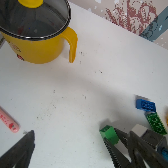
Query: What's the lateral misalignment of the pink-handled spoon at <4, 117> relative to the jaws? Measure in inches.
Result: That's 7.0 inches left.
Query: would 9 inches of forward travel leave the gripper short of the pink-handled spoon at <4, 117>
Result: Nope.
